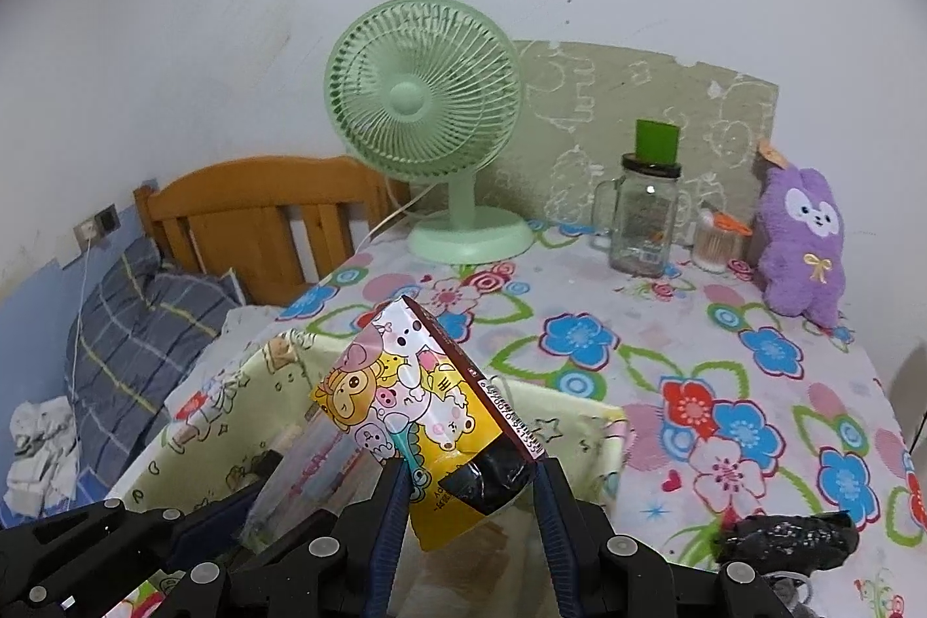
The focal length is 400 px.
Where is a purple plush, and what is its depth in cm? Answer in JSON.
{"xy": [801, 247], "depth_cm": 35.6}
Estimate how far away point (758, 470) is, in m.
0.240
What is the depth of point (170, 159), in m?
0.759
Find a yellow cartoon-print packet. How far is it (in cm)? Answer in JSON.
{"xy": [410, 404], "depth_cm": 12.7}
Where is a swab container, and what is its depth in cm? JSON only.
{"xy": [714, 243], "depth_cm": 44.7}
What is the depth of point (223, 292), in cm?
83.6
